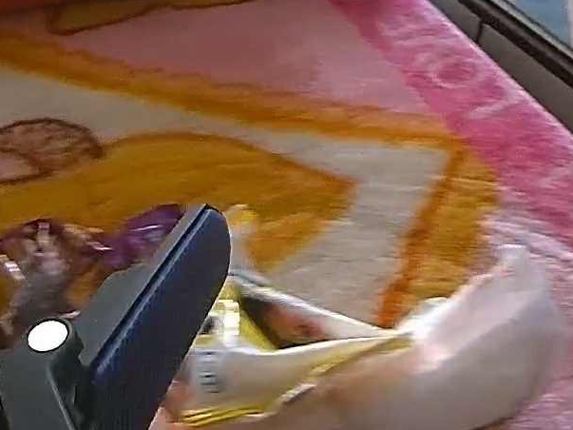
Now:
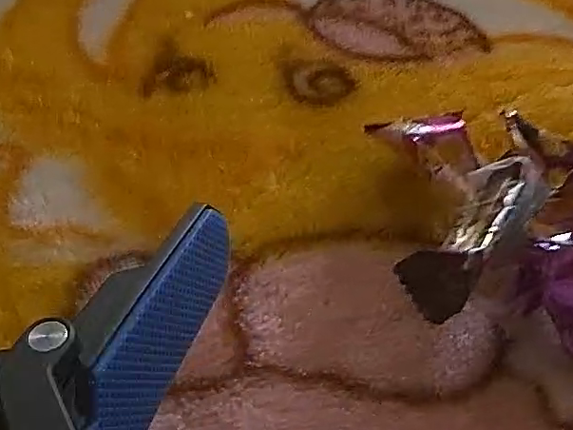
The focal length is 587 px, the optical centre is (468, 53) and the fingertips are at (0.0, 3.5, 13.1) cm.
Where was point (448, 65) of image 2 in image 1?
[63, 176]
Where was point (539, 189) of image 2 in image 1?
[54, 274]
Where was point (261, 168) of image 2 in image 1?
out of view
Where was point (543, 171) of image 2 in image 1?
[69, 261]
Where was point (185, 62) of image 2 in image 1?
out of view
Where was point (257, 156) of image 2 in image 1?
out of view
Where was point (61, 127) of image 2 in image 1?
out of view
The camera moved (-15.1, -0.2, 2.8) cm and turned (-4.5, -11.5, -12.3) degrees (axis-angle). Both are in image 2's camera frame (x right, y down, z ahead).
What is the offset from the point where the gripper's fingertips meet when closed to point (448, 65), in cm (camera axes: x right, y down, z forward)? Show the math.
Match in image 1: (63, 176)
Lens distortion: too large to triangulate
Depth by eye ~ 24.9 cm
Right of the camera = (x - centre x) * depth / focal length = (448 - 468) * 24.9 / 587 = -0.8 cm
Down from the camera = (y - centre y) * depth / focal length = (65 - 53) * 24.9 / 587 = 0.5 cm
Offset = (right, down, depth) - fingertips = (-0.8, 0.5, 24.9) - (0.0, 3.5, 13.1) = (-0.8, -3.0, 11.8) cm
Would the fingertips close on that exact spot? no
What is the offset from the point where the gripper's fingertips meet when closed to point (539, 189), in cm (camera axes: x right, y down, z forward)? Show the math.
Match in image 1: (54, 274)
Lens distortion: too large to triangulate
Depth by eye ~ 17.0 cm
Right of the camera = (x - centre x) * depth / focal length = (539 - 468) * 17.0 / 587 = 2.1 cm
Down from the camera = (y - centre y) * depth / focal length = (189 - 53) * 17.0 / 587 = 3.9 cm
Offset = (right, down, depth) - fingertips = (2.1, 3.9, 17.0) - (0.0, 3.5, 13.1) = (2.1, 0.4, 3.9) cm
Would the fingertips close on that exact spot? no
